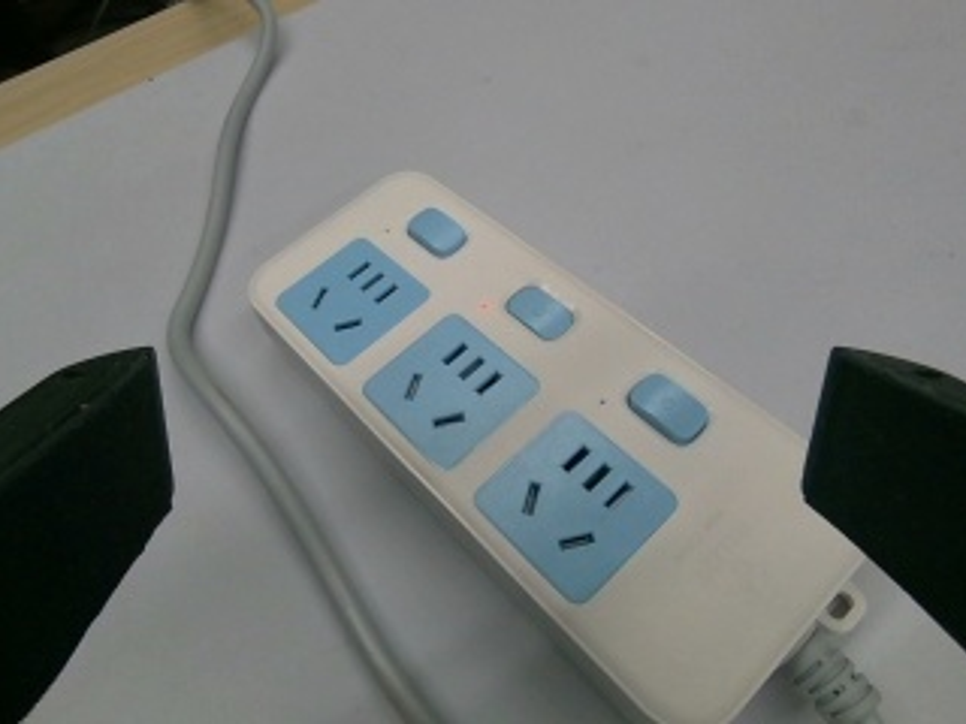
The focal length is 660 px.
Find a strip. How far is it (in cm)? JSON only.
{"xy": [526, 438], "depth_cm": 15.8}
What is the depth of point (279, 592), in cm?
17.6
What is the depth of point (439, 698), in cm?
15.8
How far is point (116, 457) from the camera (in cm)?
7.7
